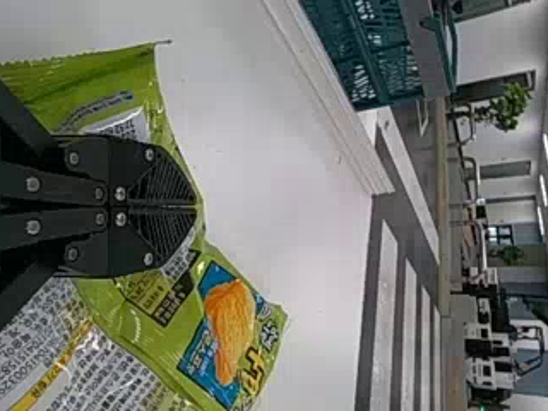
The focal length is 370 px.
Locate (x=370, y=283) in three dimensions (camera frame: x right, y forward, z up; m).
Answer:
(0.783, 2.942, -0.630)

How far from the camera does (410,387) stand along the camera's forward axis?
374.9cm

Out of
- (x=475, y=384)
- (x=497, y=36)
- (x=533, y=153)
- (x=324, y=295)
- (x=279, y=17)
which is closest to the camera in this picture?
(x=279, y=17)

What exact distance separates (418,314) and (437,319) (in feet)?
4.996

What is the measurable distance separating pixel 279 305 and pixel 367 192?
0.328 metres

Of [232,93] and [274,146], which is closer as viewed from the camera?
[232,93]

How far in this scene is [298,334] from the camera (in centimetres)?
38.4

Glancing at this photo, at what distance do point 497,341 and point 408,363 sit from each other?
6.065 meters

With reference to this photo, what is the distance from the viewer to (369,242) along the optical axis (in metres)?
3.005

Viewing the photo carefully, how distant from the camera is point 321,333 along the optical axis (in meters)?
0.425

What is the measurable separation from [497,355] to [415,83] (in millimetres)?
9680

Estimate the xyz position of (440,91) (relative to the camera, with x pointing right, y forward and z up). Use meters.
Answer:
(0.216, 0.461, 0.148)

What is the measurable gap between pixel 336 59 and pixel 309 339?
1.108 ft

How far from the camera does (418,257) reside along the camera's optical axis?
4699 mm

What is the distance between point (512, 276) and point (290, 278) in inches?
589.90

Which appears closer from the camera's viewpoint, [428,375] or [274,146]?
[274,146]

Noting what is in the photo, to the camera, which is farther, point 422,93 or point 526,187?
point 526,187

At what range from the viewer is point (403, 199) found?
4.204 m

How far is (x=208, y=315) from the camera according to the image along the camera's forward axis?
271 millimetres

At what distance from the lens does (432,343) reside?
16.546ft

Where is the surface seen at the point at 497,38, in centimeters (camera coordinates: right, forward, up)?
(561.0, 876.1, 420.9)

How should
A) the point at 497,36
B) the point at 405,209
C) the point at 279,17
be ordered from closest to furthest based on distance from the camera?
the point at 279,17 → the point at 405,209 → the point at 497,36

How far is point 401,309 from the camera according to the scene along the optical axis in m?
3.704
